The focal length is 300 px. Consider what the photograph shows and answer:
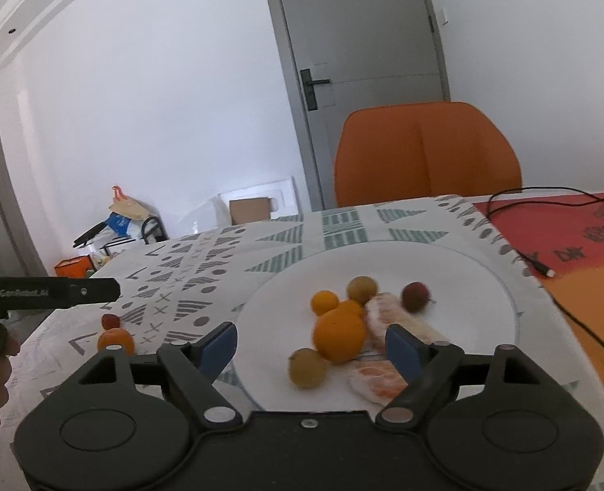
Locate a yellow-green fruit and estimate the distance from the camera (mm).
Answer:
(308, 369), 184 mm

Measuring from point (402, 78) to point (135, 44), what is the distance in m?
1.60

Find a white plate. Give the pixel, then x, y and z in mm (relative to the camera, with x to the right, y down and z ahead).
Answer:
(463, 271), at (132, 21, 223)

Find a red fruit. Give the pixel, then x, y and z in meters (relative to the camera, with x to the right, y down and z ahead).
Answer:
[110, 321], at (-0.226, 0.087, 0.298)

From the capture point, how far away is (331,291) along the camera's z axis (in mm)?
252

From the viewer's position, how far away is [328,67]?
1.38 metres

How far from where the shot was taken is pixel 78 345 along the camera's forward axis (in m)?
0.28

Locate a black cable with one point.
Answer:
(544, 192)

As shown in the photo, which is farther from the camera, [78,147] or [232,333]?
[78,147]

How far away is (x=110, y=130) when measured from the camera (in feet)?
5.24

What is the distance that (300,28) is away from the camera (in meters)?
1.30

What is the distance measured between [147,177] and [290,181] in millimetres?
923

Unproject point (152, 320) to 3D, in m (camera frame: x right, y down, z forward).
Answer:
(-0.172, 0.084, 0.309)

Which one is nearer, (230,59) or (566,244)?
(566,244)

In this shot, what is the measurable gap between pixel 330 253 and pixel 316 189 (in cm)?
142.2

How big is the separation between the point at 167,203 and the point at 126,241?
36.5cm

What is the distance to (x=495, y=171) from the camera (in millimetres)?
598

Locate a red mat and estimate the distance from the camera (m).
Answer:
(564, 239), 0.280 m

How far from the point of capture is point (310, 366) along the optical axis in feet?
0.61

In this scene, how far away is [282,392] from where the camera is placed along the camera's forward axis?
0.17 metres

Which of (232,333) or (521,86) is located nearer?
(232,333)

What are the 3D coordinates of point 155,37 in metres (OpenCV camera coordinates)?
(-0.875, -1.239, 1.333)
